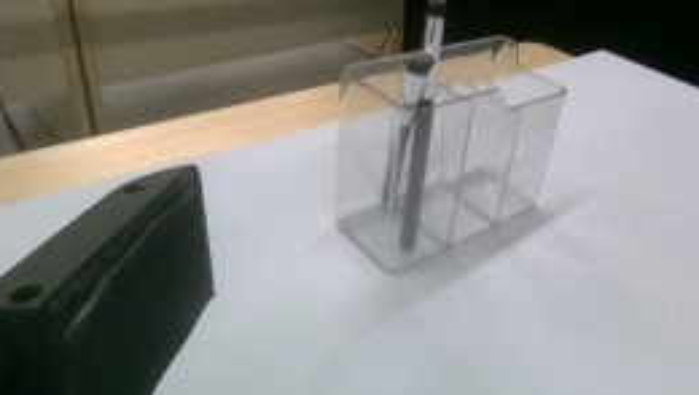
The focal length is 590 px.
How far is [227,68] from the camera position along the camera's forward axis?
6.094 ft

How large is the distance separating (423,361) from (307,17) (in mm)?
1544

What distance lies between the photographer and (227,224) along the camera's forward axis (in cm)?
35.3

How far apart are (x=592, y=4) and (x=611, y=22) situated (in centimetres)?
6.4

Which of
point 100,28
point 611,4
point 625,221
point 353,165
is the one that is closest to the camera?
point 353,165

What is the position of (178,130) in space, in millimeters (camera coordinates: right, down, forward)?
(-137, -56, 488)

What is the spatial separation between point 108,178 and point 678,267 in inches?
14.04

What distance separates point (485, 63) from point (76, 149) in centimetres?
30.6

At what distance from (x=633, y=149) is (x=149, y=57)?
129.7 centimetres

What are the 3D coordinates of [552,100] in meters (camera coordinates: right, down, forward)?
(0.118, -0.056, 0.325)

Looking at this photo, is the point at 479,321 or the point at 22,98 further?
the point at 22,98

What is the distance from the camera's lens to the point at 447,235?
33.1 cm

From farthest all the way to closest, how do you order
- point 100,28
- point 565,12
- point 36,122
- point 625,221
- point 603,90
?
point 36,122, point 100,28, point 565,12, point 603,90, point 625,221

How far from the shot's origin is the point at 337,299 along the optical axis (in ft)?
1.005

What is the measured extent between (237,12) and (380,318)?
4.617 feet

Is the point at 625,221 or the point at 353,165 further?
the point at 625,221

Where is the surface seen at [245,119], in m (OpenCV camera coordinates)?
(-0.087, -0.067, 0.508)

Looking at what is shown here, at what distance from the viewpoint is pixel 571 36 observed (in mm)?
1282

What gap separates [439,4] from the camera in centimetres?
23.9

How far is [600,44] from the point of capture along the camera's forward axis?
1224mm

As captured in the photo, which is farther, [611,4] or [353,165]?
[611,4]

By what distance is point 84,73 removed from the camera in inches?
55.33

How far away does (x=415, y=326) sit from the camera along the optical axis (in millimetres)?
293
